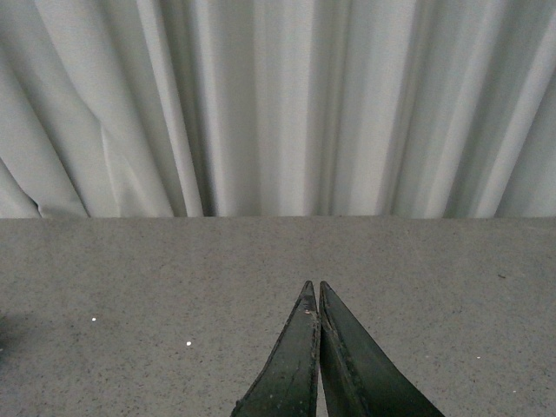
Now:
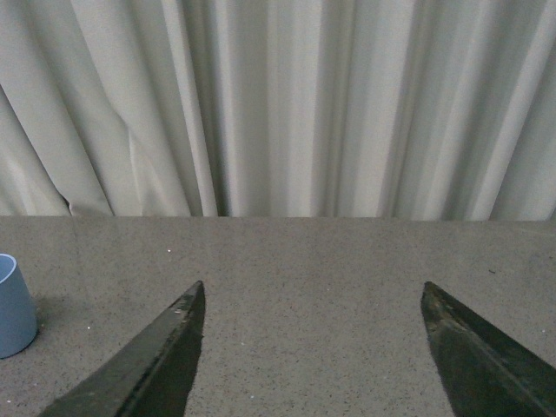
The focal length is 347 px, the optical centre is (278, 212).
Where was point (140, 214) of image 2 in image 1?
[117, 215]
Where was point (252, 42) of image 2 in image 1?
[236, 23]
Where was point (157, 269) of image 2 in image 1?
[135, 279]
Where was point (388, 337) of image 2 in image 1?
[392, 356]
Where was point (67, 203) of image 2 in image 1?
[35, 205]
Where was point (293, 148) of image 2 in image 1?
[284, 141]
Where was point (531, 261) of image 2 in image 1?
[542, 264]
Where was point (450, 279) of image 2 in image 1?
[457, 285]
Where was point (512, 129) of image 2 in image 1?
[522, 120]
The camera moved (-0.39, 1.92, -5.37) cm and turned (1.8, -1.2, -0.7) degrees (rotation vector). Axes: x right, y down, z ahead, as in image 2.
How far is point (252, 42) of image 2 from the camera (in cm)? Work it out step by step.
Match in image 1: (236, 23)
Lens distortion: small
With the camera's turn undone = (236, 23) rotated by (-1.8, 1.2, 0.7) degrees = (246, 37)
Shift in x = 246 - 252 = -6 px, too small to triangulate
Depth: about 55.3 cm
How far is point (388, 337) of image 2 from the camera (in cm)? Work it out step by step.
Match in image 1: (392, 356)
Lens distortion: small
With the camera's turn undone = (392, 356) rotated by (-1.8, 1.2, 0.7) degrees = (400, 372)
Shift in y = 372 - 337 = 35 px
Pixels from centre = 372 - 212 = 160 px
Depth = (focal length * move down - pixels from centre * move ahead) / shift = (347 * 1.92 - 160 * (-5.37)) / 35 = (666.24 - (-859.2)) / 35 = 1525.44 / 35 = 43.6 cm
